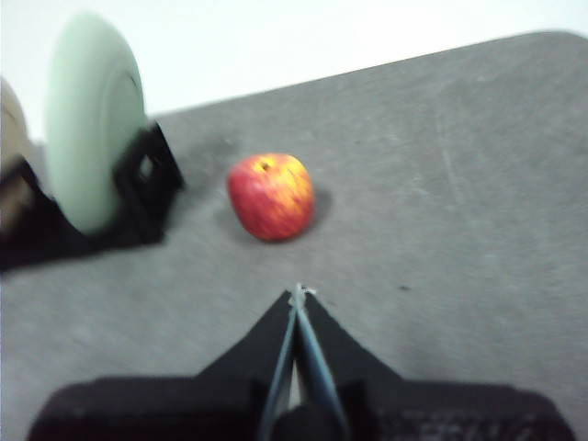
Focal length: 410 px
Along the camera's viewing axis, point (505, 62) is 59 centimeters out.
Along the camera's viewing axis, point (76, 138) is 32 centimeters out.
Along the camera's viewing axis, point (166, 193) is 46 centimeters out.
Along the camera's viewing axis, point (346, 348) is 9 centimeters out.
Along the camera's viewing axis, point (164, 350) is 29 centimeters out.
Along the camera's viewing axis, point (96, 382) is 6 centimeters out.
